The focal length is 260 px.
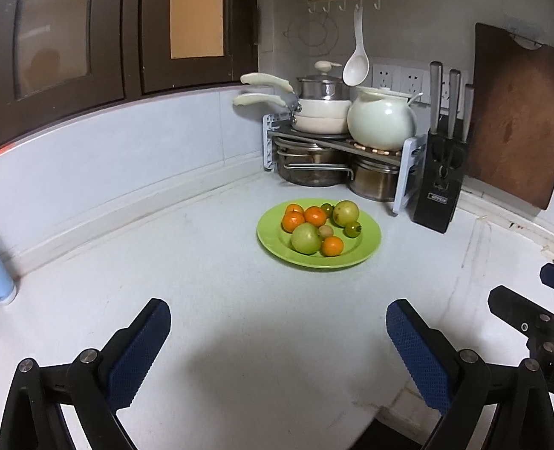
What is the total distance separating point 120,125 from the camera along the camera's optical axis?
44.1 cm

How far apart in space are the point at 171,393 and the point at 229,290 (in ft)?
0.560

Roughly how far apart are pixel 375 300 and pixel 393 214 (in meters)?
0.274

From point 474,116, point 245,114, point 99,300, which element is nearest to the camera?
point 99,300

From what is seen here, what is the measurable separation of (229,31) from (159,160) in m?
0.417

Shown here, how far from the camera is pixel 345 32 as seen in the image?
54.5 centimetres

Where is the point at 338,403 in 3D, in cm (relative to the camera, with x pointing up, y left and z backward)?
(-18.1, -6.2, -21.6)

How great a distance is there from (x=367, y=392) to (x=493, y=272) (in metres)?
0.349

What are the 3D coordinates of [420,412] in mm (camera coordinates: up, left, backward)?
(-196, -150, -191)

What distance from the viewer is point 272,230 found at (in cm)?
46.8

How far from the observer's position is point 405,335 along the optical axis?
0.279ft

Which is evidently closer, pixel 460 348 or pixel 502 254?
pixel 460 348

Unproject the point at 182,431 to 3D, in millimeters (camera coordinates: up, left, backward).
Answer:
(-203, 93, -185)

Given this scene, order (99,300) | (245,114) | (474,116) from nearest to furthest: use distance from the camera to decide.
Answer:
(99,300), (474,116), (245,114)

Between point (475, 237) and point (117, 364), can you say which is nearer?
point (117, 364)

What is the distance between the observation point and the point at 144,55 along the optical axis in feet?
1.492

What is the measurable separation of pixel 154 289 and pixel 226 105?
472 mm

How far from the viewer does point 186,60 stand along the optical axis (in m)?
0.535

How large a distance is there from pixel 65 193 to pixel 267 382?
0.501 metres

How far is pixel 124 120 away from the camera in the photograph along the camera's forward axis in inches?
17.41

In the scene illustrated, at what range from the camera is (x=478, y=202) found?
530 millimetres

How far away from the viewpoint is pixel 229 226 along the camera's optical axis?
1.671 ft

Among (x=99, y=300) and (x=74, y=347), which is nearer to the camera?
(x=74, y=347)
